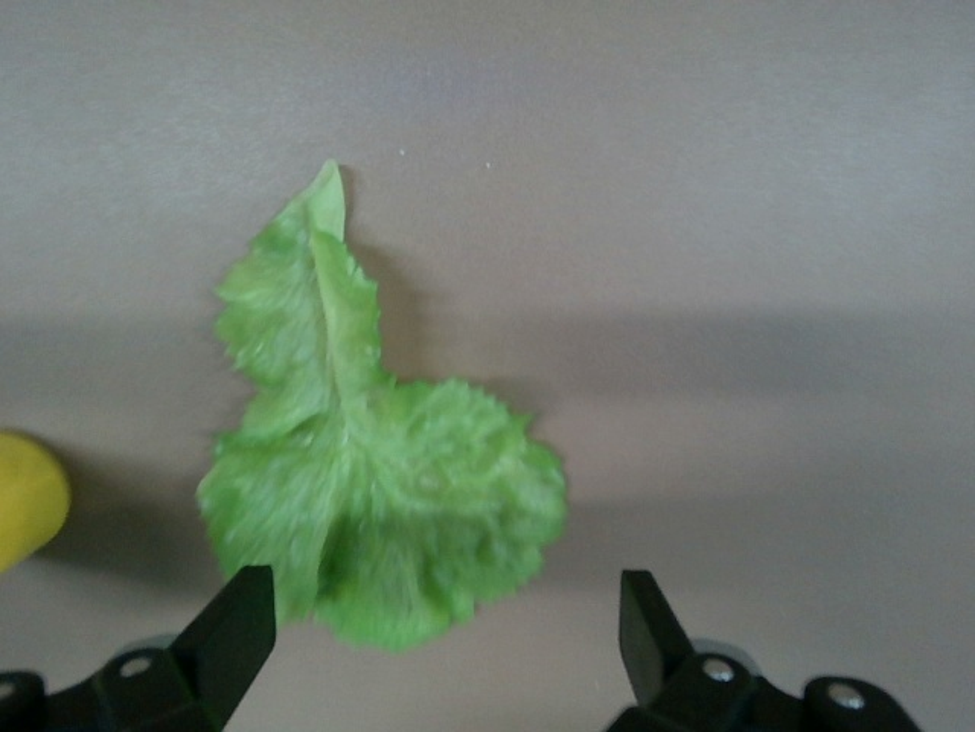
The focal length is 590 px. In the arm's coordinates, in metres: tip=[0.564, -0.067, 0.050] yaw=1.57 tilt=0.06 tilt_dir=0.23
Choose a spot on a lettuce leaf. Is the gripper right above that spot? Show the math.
Lettuce leaf: at (401, 504)
Spot straight below the gripper: (457, 513)
Error right in the picture ≈ -0.019 m
Error up in the picture ≈ 0.005 m
Picture right, in the arm's axes = (cos(yaw), sin(yaw)) = (cos(1.57), sin(1.57)) = (0.001, 1.000)
Picture up, in the arm's axes = (-sin(yaw), cos(yaw)) = (-1.000, 0.001)
Move = error right · picture right + error up · picture up = -0.019 · (0.001, 1.000) + 0.005 · (-1.000, 0.001) = (-0.005, -0.019) m
Target = tip + move = (0.564, -0.067) + (-0.005, -0.019) = (0.559, -0.086) m
Length of the move = √((-0.005)² + (-0.019)²) = 0.01965 m
Lined up (within 0.02 m)? 0.01965 < 0.02, so yes
